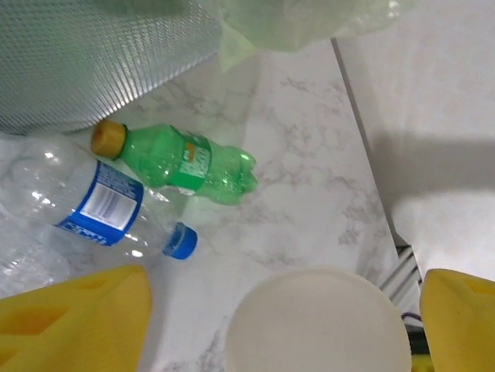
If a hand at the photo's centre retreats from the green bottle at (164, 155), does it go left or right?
right

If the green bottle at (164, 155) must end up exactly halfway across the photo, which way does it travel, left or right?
right

